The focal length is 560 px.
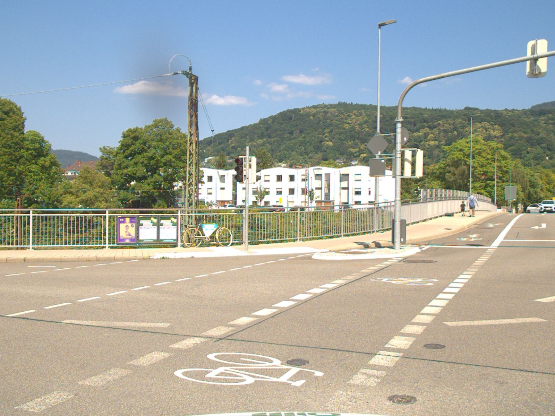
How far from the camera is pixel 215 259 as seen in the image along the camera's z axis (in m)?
16.2

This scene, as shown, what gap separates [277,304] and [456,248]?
12.1m

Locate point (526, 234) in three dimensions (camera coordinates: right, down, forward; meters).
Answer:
(10.94, 1.09, 24.83)

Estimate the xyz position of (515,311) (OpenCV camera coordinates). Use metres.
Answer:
(3.36, 1.39, 7.96)

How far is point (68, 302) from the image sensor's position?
348 inches

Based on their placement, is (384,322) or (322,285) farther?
(322,285)

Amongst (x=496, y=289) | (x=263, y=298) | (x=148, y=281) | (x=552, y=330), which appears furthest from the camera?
(x=148, y=281)

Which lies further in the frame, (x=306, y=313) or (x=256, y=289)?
(x=256, y=289)

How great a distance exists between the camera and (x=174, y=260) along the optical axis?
16179 mm

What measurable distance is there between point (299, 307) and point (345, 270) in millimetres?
4842

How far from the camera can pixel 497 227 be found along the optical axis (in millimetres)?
29193

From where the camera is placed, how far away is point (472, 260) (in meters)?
15.2

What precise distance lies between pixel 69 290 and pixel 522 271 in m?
9.55

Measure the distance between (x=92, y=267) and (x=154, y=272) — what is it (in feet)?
7.29

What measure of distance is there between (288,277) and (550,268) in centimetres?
617

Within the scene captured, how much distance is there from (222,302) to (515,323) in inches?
168

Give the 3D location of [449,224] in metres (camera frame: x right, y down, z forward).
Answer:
(9.46, 0.84, 30.99)

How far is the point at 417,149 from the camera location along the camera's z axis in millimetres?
18095

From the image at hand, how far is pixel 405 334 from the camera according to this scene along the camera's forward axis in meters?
6.63

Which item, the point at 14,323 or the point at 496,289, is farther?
the point at 496,289

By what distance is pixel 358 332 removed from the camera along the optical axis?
6.64m

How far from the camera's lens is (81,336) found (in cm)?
647

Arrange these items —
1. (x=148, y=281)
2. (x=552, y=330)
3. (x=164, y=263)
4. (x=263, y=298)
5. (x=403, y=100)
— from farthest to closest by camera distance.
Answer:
1. (x=403, y=100)
2. (x=164, y=263)
3. (x=148, y=281)
4. (x=263, y=298)
5. (x=552, y=330)
